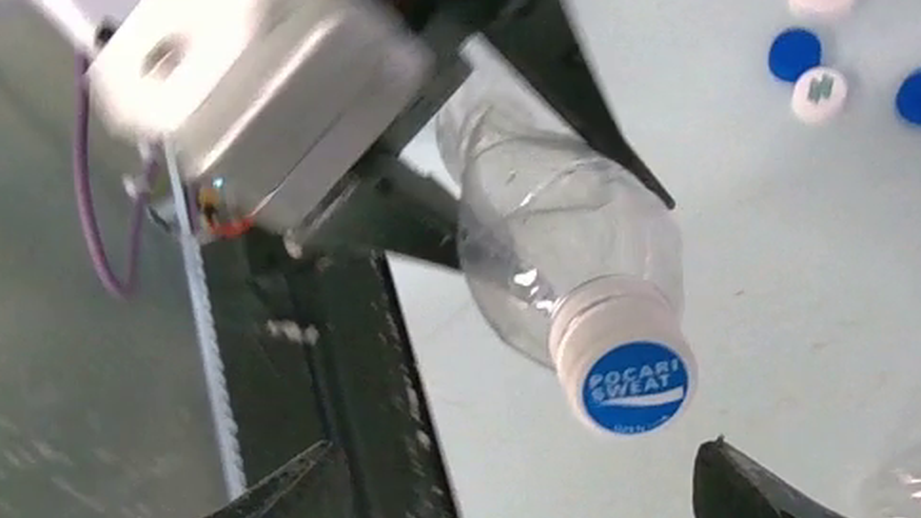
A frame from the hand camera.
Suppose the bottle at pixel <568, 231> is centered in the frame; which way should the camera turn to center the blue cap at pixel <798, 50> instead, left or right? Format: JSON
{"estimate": "right"}
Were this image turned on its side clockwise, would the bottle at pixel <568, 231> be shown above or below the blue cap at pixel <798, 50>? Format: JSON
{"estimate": "above"}
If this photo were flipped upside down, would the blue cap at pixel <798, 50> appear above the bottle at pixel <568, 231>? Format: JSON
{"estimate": "no"}
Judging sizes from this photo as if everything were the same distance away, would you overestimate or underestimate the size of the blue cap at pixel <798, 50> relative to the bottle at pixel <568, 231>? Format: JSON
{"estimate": "underestimate"}
